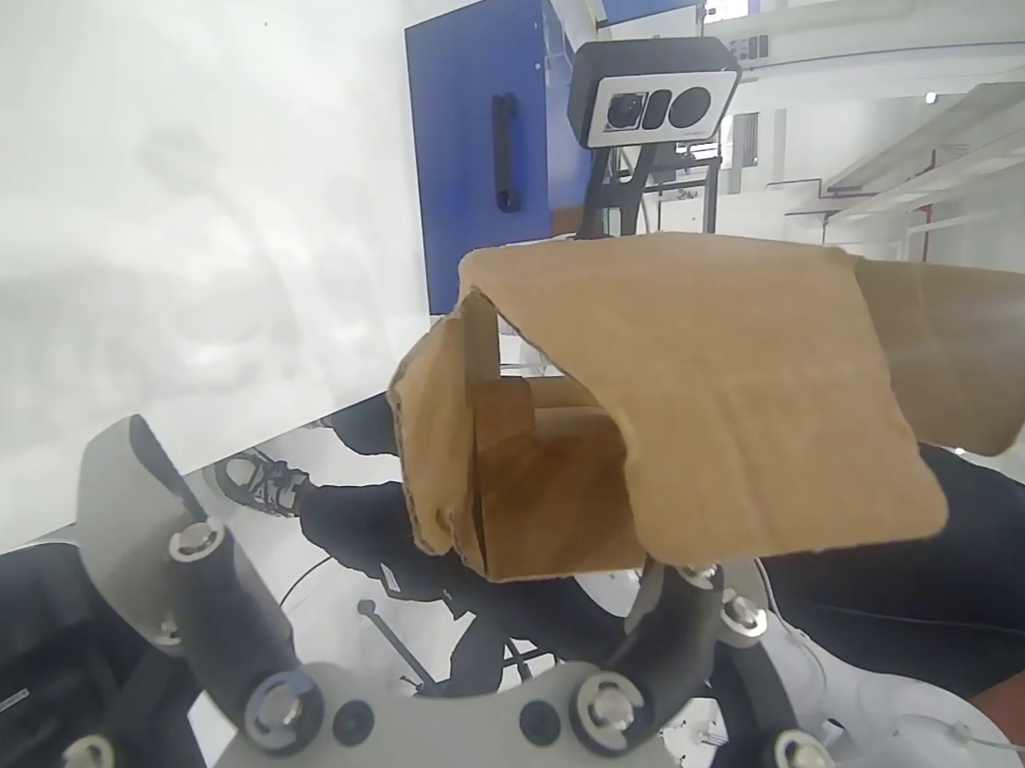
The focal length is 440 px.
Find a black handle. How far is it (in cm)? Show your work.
Position in the image: (506, 104)
Edges: (504, 94), (508, 212)
Apparent span = √((508 − 504)² + (212 − 94)²) = 118 px
Real span ≈ 14.5 cm
Depth = focal length × real span / apparent span = 440 × 14.5 / 118 = 54.1 cm
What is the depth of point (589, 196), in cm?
25.2
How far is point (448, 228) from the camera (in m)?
0.601
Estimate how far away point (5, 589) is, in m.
0.534
